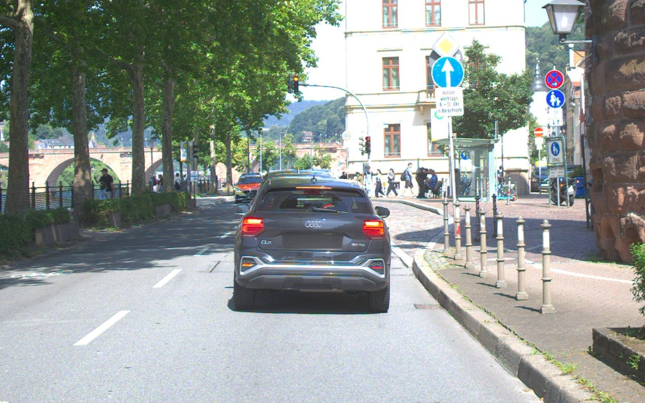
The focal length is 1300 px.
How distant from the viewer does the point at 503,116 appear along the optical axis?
2167 inches

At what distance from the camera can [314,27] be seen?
6052 cm

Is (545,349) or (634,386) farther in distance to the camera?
(545,349)

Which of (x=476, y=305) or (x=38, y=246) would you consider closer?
(x=476, y=305)

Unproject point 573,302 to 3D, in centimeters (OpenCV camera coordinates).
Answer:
(262, 105, 1357)

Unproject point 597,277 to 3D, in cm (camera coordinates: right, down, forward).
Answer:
(344, 95, 1626)

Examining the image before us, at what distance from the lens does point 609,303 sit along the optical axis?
13.4m

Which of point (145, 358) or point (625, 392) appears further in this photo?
point (145, 358)

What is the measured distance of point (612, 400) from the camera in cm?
785

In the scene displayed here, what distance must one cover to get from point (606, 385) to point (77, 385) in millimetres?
3822

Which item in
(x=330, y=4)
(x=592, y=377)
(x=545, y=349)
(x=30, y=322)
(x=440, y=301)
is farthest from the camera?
(x=330, y=4)

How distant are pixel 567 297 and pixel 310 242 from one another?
2865mm

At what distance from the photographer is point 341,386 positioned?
9.65 meters

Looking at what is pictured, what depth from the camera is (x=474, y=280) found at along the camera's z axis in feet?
55.9

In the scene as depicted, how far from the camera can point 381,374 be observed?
33.6 feet

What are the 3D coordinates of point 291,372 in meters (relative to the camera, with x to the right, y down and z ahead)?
(-0.24, 1.34, 10.27)

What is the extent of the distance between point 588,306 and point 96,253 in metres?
15.0

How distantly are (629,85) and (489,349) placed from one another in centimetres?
710

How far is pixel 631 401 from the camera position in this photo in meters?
7.75

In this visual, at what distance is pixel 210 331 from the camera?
508 inches

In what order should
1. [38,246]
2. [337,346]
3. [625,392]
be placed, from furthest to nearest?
[38,246], [337,346], [625,392]

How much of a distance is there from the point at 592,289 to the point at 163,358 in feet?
19.1

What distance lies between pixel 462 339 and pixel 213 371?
3079mm
